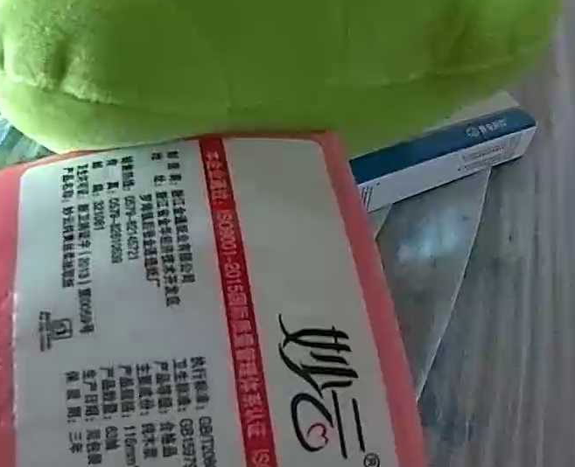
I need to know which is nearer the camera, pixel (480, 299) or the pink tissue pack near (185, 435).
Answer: The nearer one is the pink tissue pack near (185, 435).
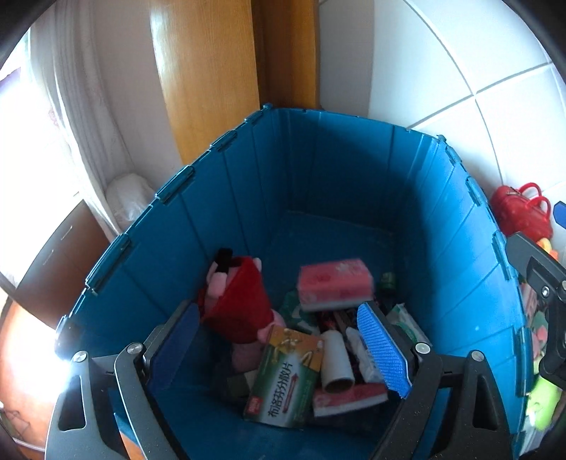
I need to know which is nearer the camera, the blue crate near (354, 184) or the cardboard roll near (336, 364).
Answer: The nearer one is the cardboard roll.
